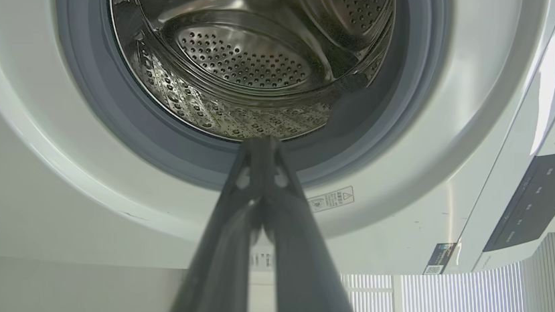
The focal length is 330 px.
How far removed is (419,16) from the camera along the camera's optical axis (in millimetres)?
267

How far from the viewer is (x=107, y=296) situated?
3.114ft

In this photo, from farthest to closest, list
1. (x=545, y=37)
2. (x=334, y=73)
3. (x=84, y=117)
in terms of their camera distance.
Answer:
(x=334, y=73), (x=84, y=117), (x=545, y=37)

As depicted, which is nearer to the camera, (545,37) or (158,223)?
(545,37)

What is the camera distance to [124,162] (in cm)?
37.6

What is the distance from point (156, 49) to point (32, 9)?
40.0 cm

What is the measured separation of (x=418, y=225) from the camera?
396 mm

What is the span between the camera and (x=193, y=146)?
1.308 ft

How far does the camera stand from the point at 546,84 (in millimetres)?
288

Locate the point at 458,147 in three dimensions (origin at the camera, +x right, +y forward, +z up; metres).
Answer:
(0.182, 0.338, 0.009)

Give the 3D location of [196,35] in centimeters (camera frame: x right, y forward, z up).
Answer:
(-17.0, 66.3, 25.1)

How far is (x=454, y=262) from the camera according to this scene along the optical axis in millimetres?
442

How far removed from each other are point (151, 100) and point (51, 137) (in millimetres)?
116

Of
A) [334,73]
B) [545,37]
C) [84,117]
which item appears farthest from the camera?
[334,73]

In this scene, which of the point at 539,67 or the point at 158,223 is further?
the point at 158,223

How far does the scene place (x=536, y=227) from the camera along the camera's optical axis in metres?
0.420

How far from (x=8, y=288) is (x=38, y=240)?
268 mm

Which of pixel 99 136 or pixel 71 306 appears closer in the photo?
pixel 99 136

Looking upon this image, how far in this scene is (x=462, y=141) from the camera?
333mm

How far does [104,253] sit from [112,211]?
95mm

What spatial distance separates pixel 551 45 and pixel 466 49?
6.5cm

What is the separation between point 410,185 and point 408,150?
0.045 meters

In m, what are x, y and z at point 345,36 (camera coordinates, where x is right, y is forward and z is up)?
(0.136, 0.646, 0.240)
